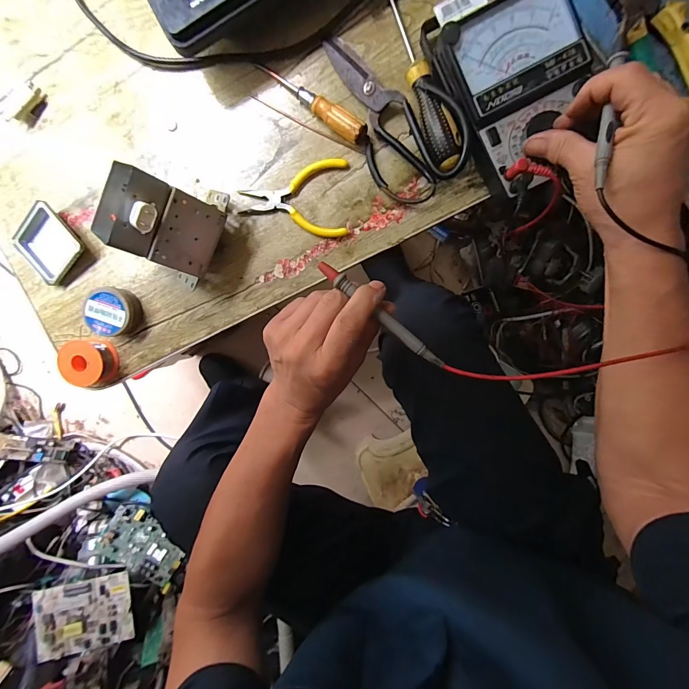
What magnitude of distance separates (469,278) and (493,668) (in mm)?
732

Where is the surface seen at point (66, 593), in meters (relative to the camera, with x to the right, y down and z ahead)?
(-0.634, 0.568, 0.784)

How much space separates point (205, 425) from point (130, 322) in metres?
0.212

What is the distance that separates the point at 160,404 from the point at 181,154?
726mm

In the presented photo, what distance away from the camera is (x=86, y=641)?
30.90 inches

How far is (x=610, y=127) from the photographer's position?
265mm

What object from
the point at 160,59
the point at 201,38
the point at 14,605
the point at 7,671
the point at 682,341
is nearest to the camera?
the point at 682,341

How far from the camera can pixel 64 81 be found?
38.9cm

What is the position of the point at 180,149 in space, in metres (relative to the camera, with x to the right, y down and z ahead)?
(-0.185, -0.220, 0.387)

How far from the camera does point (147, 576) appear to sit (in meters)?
0.854

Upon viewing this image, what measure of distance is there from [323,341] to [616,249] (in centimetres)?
25.8

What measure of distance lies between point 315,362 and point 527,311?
2.300 ft

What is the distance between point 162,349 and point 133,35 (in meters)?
0.347

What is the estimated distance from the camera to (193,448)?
0.432 m

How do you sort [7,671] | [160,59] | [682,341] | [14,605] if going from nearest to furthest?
[682,341]
[160,59]
[7,671]
[14,605]

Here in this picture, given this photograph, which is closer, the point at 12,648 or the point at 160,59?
the point at 160,59

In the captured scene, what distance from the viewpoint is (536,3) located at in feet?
1.009

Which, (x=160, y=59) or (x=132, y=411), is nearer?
(x=160, y=59)

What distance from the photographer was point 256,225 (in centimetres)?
38.9

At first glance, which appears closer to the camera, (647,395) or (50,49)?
(647,395)

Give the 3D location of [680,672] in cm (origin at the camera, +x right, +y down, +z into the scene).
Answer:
(18.0, 17.6, 18.4)

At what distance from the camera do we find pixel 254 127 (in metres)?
0.380

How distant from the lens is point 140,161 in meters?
0.389
